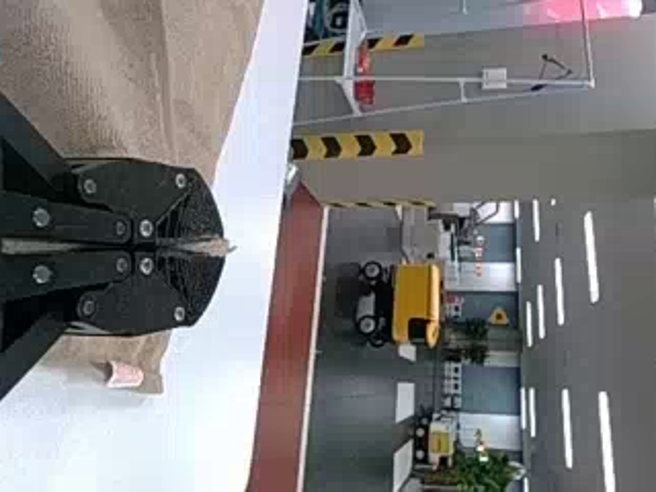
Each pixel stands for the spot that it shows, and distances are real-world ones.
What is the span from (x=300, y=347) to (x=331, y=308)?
2.284ft

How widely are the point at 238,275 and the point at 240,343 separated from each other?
0.236 ft

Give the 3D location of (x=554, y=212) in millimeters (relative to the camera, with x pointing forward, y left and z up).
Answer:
(8316, -4450, 664)

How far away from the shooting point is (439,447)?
774.9 centimetres

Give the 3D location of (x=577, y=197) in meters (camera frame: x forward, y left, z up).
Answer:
(2.587, -1.532, 0.297)

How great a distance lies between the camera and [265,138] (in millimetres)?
544

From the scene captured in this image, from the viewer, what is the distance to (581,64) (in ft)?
6.781

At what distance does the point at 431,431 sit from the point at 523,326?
245.95 inches

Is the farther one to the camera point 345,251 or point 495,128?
point 345,251

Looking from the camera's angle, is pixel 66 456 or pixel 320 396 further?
pixel 320 396

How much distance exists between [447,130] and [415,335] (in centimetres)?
223.8

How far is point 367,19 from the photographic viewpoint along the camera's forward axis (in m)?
2.524

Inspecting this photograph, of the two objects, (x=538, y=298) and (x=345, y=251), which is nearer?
(x=345, y=251)

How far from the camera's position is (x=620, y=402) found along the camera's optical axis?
15.493 ft

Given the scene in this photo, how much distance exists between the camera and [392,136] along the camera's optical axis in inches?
89.52

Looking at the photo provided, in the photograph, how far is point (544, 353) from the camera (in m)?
9.400

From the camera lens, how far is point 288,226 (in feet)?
8.677

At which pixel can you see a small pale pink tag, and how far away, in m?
(126, 374), 0.323 m
